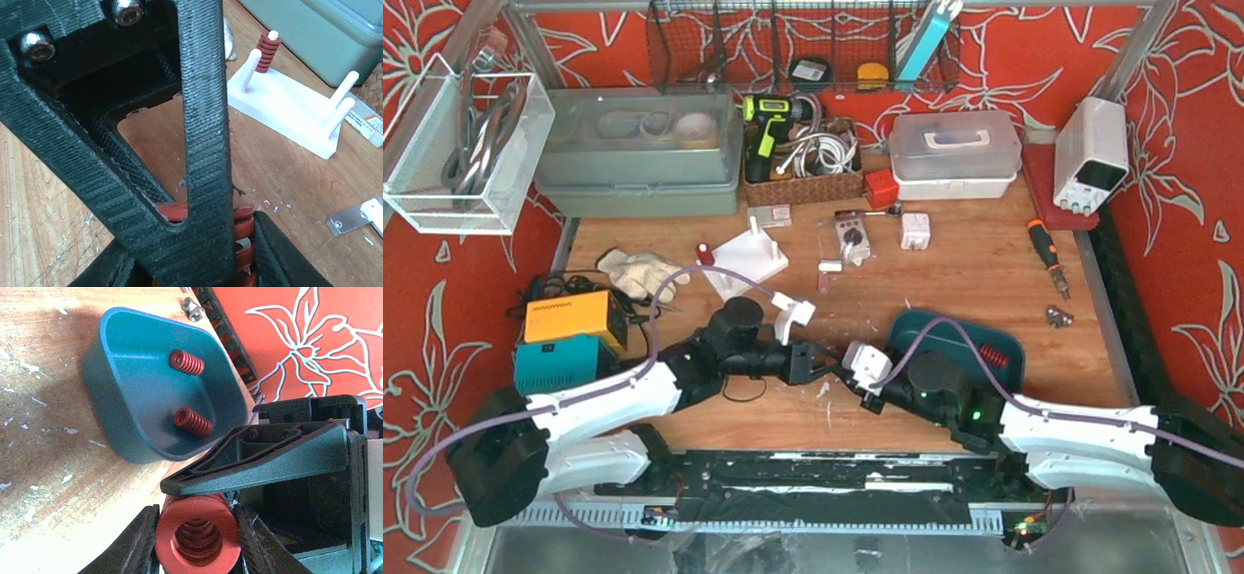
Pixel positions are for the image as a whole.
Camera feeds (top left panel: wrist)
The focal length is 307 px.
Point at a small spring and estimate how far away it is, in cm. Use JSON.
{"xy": [267, 50], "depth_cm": 43.0}
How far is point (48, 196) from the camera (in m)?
0.240
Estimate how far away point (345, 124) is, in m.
0.447
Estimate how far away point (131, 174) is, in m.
0.104
